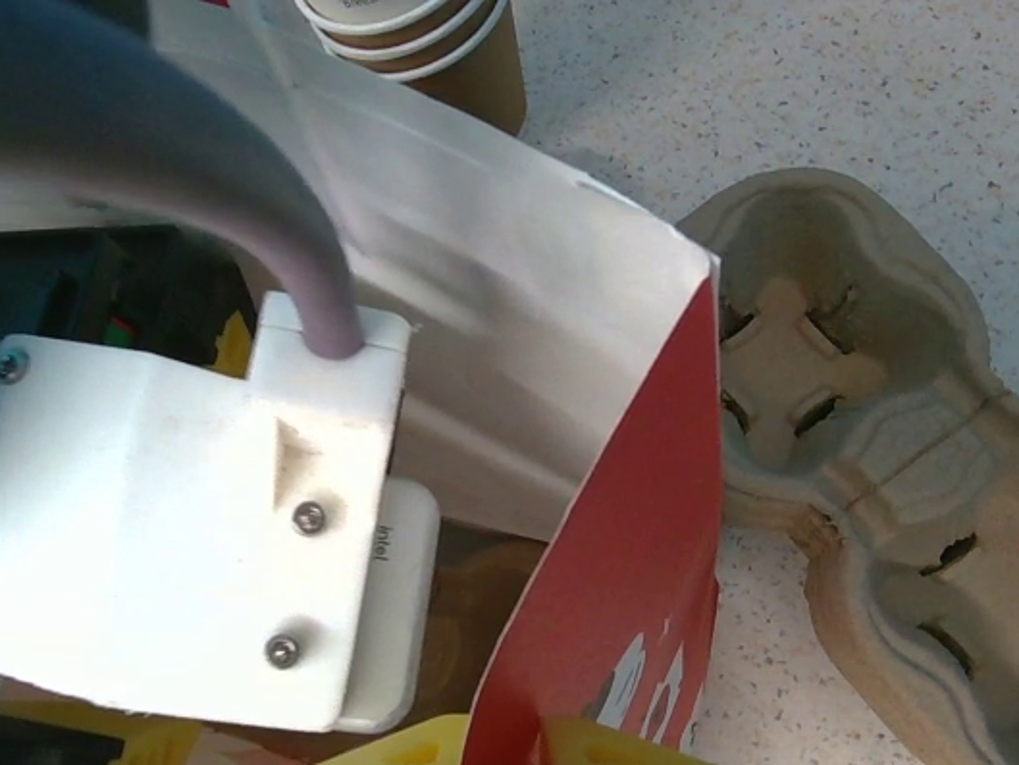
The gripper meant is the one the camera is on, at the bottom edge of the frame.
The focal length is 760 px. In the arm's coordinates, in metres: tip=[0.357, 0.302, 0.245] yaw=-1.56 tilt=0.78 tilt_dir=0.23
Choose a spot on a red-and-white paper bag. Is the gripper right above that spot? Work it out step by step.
Red-and-white paper bag: pixel (630, 579)
Where the gripper would land: (509, 750)
Offset right in the picture ≈ 0.015 m
Offset up in the picture ≈ 0.023 m
Picture right, in the arm's axes = (cos(yaw), sin(yaw)) = (cos(-1.56), sin(-1.56)) = (0.011, -1.000)
Picture up, in the arm's axes = (-sin(yaw), cos(yaw)) = (1.000, 0.011)
Move = offset right × picture right + offset up × picture up = 0.015 × (0.011, -1.000) + 0.023 × (1.000, 0.011) = (0.023, -0.015) m
Target = tip + move = (0.357, 0.302) + (0.023, -0.015) = (0.380, 0.287) m
Distance to move = √(0.023² + (-0.015)²) = 0.027 m
Lined up (within 0.02 m)? 0.027 ≥ 0.02, so no
